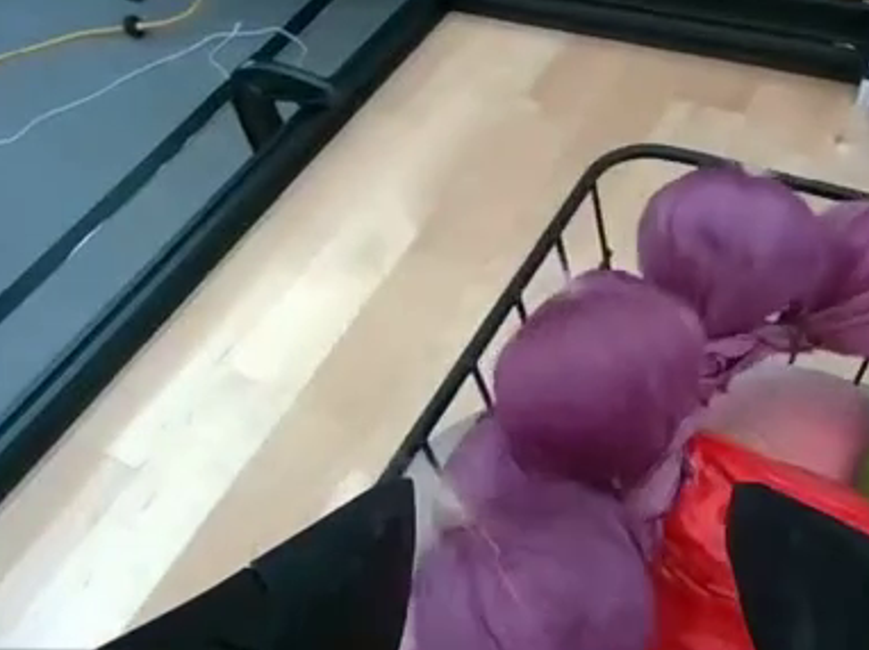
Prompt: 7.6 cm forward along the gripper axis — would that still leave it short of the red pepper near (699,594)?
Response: no

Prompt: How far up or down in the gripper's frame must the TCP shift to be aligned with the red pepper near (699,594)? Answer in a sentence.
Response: The up/down move of the end effector in its own frame that lines it up with the red pepper near (699,594) is 1.7 in down.

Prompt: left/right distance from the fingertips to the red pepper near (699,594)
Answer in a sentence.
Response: The left/right gap between the gripper fingers and the red pepper near (699,594) measures 1.3 in right.

